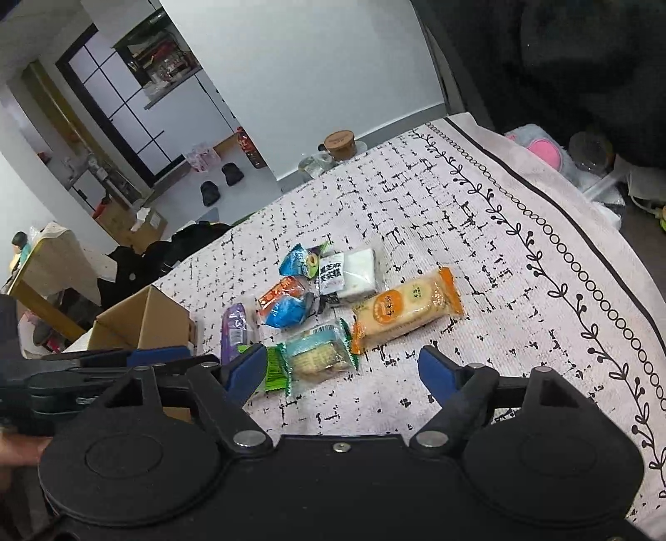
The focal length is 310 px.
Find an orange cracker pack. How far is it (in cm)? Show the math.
Pixel: (406, 309)
Opposite edges: (393, 288), (409, 332)
Size in the image = sqrt((409 - 393)^2 + (332 - 288)^2) = 47 px
Real size: about 4.0 cm
Depth = focal length * real size / size in the image = 310 * 4.0 / 47 = 26.4 cm
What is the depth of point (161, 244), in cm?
145.2
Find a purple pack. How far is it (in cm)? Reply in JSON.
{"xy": [235, 329], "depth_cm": 33.1}
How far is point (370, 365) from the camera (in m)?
0.274
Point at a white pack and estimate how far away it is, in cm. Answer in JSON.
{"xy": [354, 272], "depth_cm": 31.1}
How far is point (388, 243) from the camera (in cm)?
32.9
